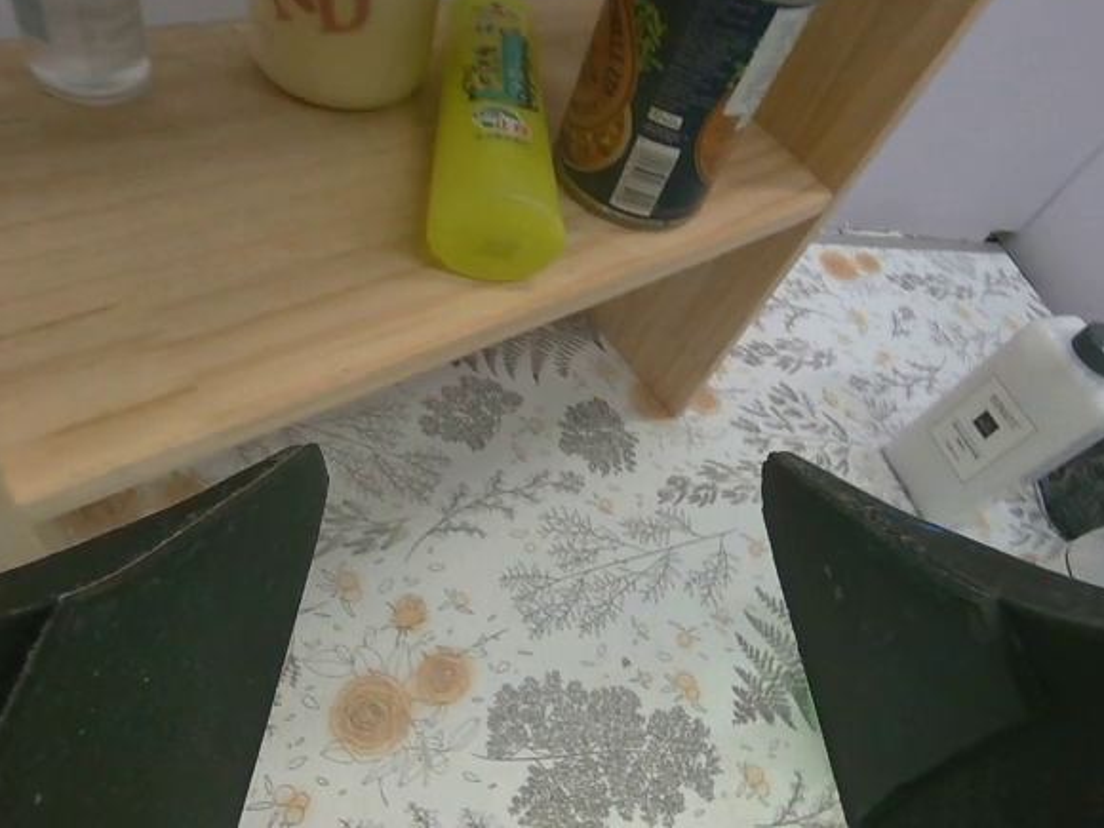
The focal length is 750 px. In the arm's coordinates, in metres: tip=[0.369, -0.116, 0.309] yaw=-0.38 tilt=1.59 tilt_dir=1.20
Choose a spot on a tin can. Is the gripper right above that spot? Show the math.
Tin can: at (688, 58)
Going straight down, the gripper lands at: (375, 785)
Error right in the image ≈ 0.048 m
Error up in the image ≈ 0.172 m
Image right, in the arm's axes = (cos(yaw), sin(yaw)) = (cos(-0.38), sin(-0.38)) = (0.929, -0.371)
Image up, in the arm's axes = (-sin(yaw), cos(yaw)) = (0.371, 0.929)
Move = error right * image right + error up * image up = 0.048 * (0.929, -0.371) + 0.172 * (0.371, 0.929) = (0.108, 0.142) m
New position = tip + move = (0.369, -0.116) + (0.108, 0.142) = (0.477, 0.026) m
Distance to move = sqrt(0.108^2 + 0.142^2) = 0.178 m
Lined up (within 0.02 m)? 0.178 >= 0.02, so no
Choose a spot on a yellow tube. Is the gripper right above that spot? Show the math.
Yellow tube: at (493, 134)
Going straight down, the gripper lands at: (375, 785)
Error right in the image ≈ -0.011 m (as if seen from straight overhead; perspective puts the point's pixel right of the landing spot)
Error up in the image ≈ 0.163 m
Image right, in the arm's axes = (cos(yaw), sin(yaw)) = (cos(-0.38), sin(-0.38)) = (0.929, -0.371)
Image up, in the arm's axes = (-sin(yaw), cos(yaw)) = (0.371, 0.929)
Move = error right * image right + error up * image up = -0.011 * (0.929, -0.371) + 0.163 * (0.371, 0.929) = (0.050, 0.156) m
New position = tip + move = (0.369, -0.116) + (0.050, 0.156) = (0.419, 0.040) m
Distance to move = sqrt(0.050^2 + 0.156^2) = 0.164 m
Lined up (within 0.02 m)? 0.164 >= 0.02, so no
